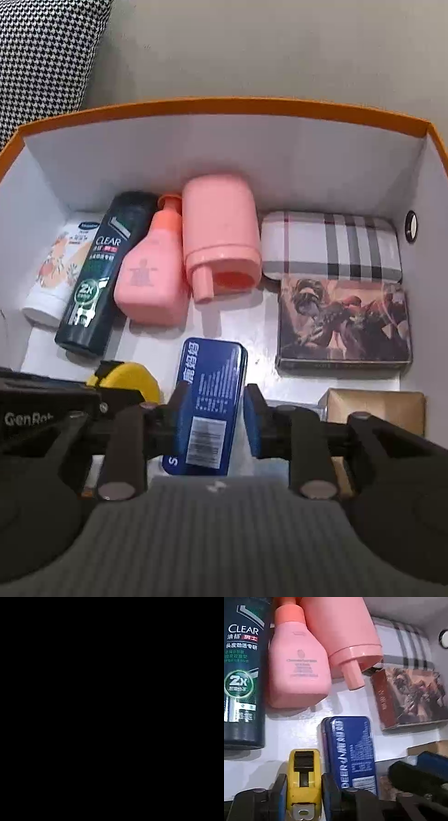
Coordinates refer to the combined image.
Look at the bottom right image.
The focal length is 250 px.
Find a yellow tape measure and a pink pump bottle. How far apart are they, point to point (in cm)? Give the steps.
Yellow tape measure: pixel (305, 781), depth ≈ 13.4 cm
Pink pump bottle: pixel (298, 658), depth ≈ 16.6 cm
Gap in the image plane ≈ 7.6 cm
Depth gap = 16.6 − 13.4 = 3.2 cm
Total distance = √(gap in the image plane² + depth gap²) = √(7.6² + 3.2²) = 8.2 cm
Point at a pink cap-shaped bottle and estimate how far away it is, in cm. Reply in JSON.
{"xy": [340, 631], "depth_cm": 17.9}
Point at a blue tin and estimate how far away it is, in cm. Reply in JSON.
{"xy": [350, 758], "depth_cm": 19.7}
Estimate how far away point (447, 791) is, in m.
0.11
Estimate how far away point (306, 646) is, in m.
0.17
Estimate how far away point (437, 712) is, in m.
0.24
